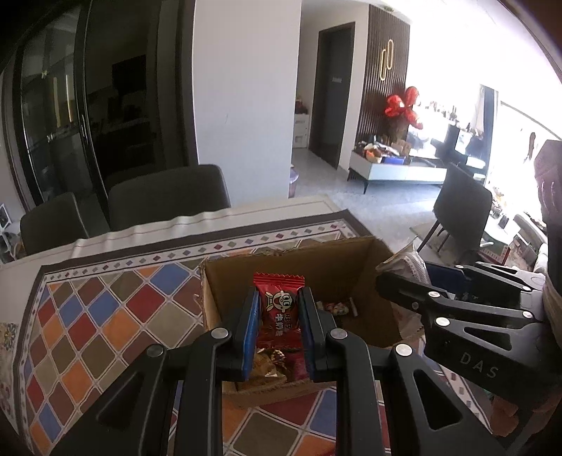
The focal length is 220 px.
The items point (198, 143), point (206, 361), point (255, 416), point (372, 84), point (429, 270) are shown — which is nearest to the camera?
point (206, 361)

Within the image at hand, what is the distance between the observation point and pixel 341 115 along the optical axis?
2518mm

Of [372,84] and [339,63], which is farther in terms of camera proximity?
[339,63]

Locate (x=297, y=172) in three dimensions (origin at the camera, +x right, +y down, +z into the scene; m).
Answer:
(0.240, -0.836, 2.614)

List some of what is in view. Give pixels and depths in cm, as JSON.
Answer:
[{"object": "upright red candy packet", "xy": [279, 309], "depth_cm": 10.9}]

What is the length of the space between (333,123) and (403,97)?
1124mm

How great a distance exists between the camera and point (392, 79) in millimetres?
1723

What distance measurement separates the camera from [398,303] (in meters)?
0.114

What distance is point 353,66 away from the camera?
176.8cm

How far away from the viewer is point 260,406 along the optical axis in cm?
22.5

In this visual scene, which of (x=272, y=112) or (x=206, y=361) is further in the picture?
(x=272, y=112)

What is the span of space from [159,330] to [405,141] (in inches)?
111.04

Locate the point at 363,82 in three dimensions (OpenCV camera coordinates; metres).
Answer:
(0.915, -1.695, 1.753)

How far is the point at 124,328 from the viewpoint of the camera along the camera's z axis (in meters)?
0.287

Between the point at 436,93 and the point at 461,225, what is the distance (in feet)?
8.020

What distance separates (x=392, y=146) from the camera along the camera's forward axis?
84.43 inches

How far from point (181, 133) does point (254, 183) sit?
58.5 centimetres

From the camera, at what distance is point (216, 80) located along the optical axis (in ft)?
2.906
